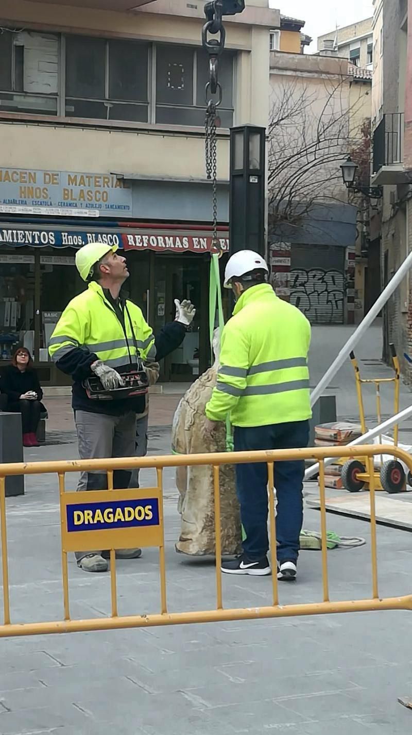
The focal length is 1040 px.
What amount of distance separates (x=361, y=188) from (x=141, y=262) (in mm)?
9633

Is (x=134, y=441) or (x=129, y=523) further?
(x=134, y=441)

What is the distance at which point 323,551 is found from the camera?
4.55m

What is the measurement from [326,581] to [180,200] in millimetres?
16590

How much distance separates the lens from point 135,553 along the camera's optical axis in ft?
21.2

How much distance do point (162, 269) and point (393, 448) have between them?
16822mm

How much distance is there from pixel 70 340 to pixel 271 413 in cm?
129

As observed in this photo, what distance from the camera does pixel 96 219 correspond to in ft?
65.1

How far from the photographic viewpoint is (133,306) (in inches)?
258

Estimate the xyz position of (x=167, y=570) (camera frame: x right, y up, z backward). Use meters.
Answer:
(-0.23, -1.19, -6.14)

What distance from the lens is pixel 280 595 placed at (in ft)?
18.1

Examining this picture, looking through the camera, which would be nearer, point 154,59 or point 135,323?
point 135,323

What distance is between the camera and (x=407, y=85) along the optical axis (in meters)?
21.8

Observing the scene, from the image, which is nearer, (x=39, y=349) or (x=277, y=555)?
(x=277, y=555)

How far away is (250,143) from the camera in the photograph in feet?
24.0

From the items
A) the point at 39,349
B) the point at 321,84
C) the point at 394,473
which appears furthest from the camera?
the point at 321,84

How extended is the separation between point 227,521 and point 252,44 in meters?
16.5

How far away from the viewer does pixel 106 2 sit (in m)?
19.3

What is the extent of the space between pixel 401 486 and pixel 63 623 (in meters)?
5.72

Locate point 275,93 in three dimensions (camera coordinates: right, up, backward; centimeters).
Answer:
(239, 935, -3569)

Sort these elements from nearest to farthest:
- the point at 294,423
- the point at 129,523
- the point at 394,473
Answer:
the point at 129,523, the point at 294,423, the point at 394,473

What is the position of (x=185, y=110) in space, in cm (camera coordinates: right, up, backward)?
(-40, 510, -2077)

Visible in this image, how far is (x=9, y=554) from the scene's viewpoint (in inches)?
266
